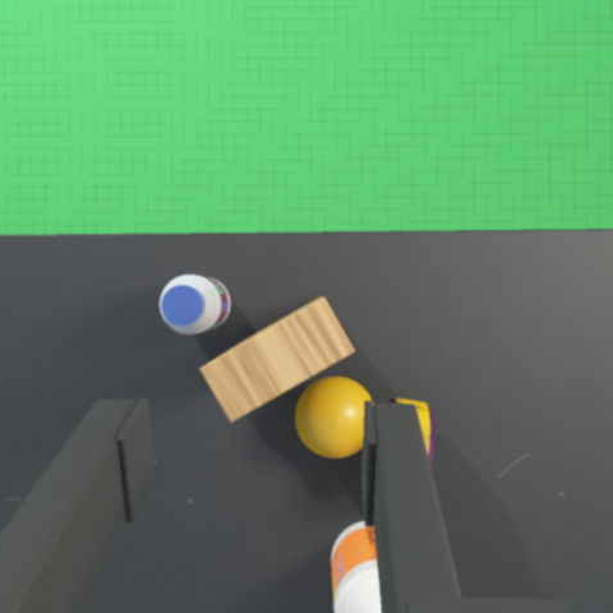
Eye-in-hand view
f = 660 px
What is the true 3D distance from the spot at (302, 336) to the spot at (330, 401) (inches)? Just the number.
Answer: 7
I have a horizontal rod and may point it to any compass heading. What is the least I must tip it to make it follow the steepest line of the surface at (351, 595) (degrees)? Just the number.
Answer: 54
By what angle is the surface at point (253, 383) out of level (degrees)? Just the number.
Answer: 0
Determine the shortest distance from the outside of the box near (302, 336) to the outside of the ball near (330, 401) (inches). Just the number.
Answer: 1
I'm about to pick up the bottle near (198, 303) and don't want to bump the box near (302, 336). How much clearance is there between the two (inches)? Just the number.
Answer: 1
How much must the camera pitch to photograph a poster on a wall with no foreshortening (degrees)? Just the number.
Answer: 89
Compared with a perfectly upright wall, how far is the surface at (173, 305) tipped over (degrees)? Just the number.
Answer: 90
